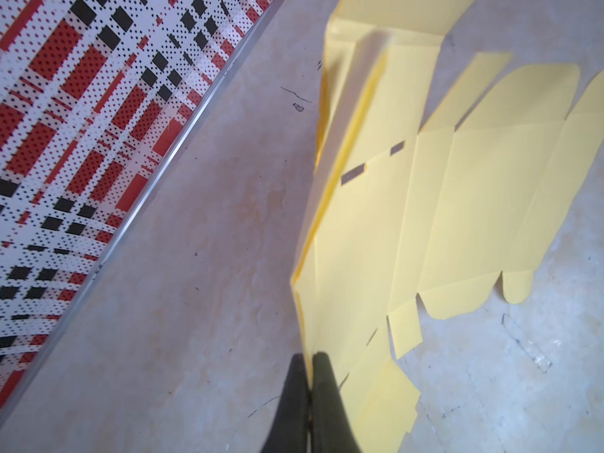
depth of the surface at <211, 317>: 14.1 in
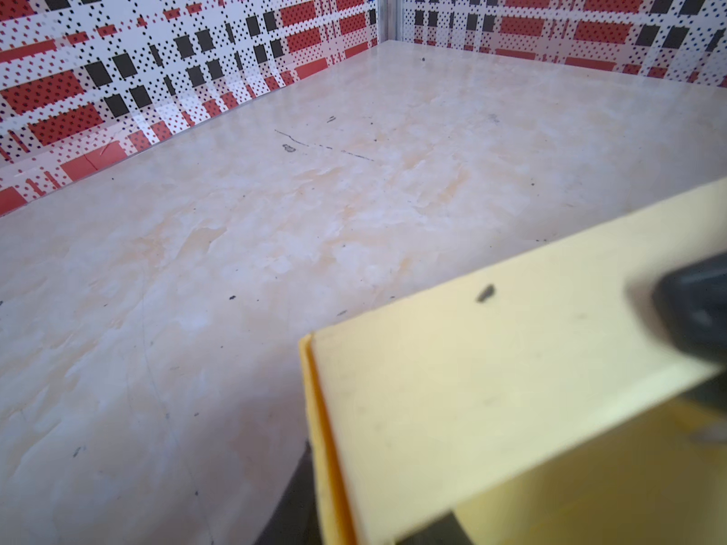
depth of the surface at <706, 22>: 15.0 in
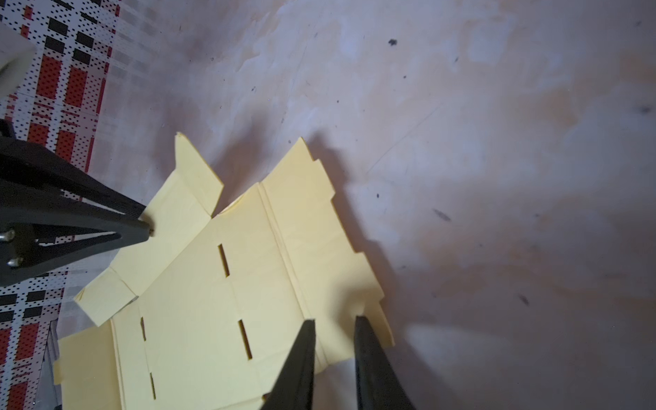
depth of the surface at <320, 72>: 5.1 in
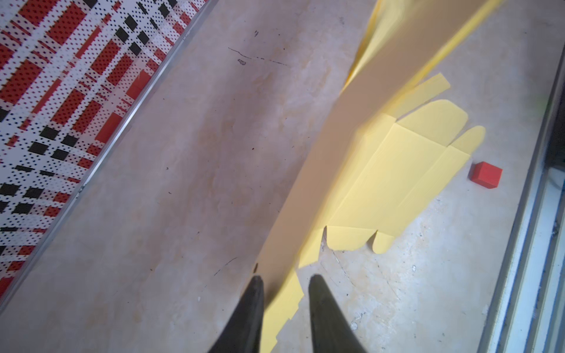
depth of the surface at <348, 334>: 2.4 in
